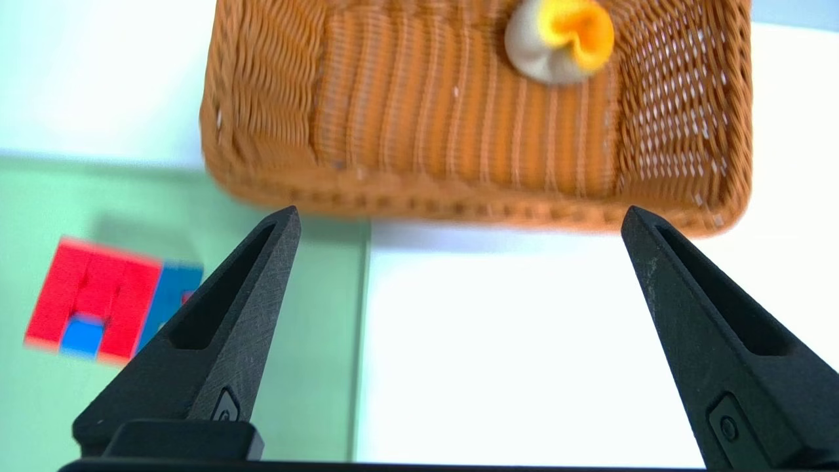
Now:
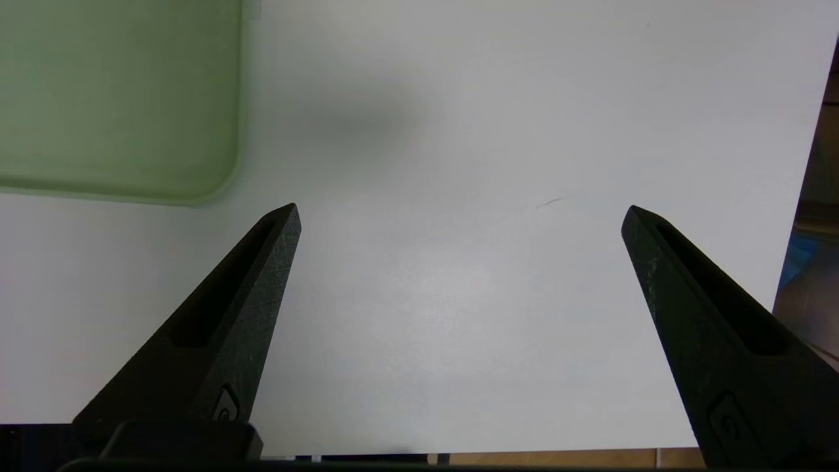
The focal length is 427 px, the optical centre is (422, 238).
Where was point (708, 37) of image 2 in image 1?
hidden
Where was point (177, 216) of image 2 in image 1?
out of view
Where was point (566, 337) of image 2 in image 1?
out of view
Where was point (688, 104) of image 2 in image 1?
hidden
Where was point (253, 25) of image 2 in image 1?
[358, 423]
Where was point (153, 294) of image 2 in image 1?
out of view
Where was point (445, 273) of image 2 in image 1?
out of view
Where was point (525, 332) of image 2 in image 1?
out of view
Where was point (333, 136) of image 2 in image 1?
out of view
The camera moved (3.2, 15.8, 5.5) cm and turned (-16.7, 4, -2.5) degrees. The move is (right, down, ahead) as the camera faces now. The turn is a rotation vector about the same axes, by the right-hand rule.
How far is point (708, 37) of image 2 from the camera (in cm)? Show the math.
Match in image 1: hidden, so can't triangulate
Estimated depth ≈ 28.9 cm
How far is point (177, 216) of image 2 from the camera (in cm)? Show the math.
Match in image 1: out of view, so can't triangulate
Estimated depth ≈ 25.2 cm
